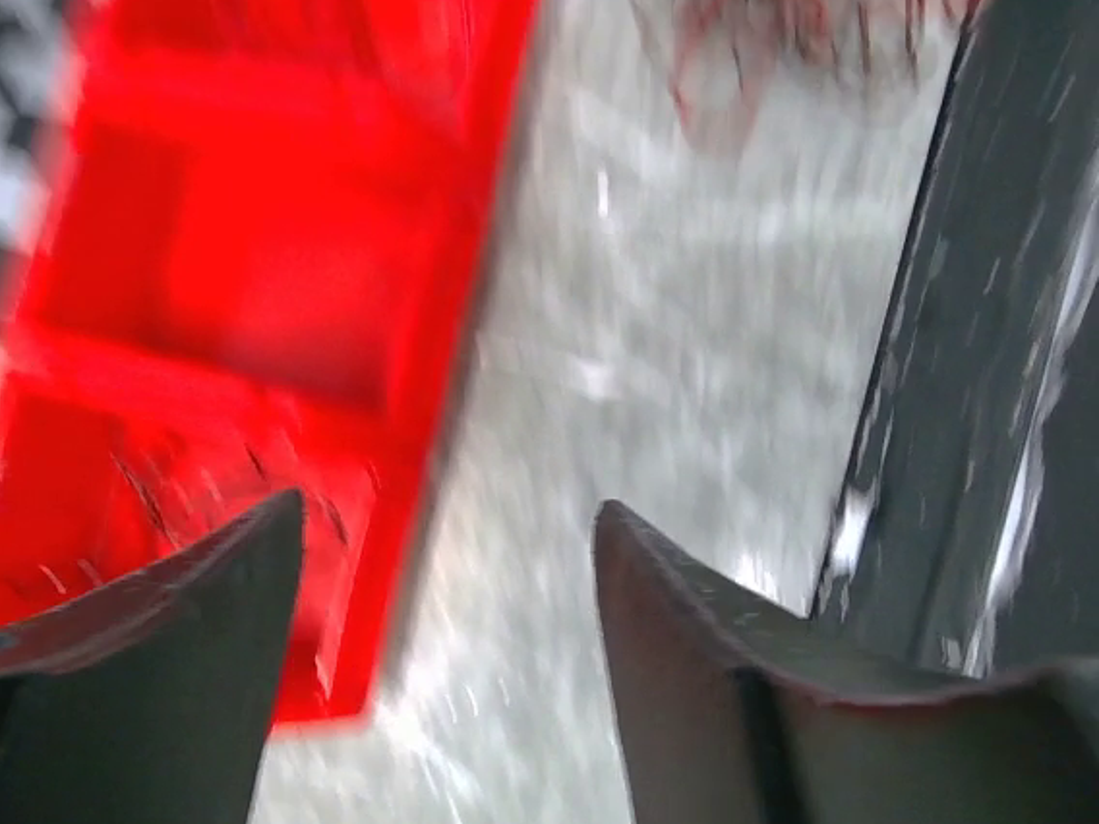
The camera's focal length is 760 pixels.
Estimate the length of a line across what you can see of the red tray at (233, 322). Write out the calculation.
Real size ≈ 18.0 cm
Edges: (34, 248), (455, 351)
Size in pixels = sqrt((455 - 34)^2 + (351 - 248)^2) = 433 px
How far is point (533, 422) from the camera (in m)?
0.351
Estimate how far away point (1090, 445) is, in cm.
30.7
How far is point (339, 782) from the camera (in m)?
0.355
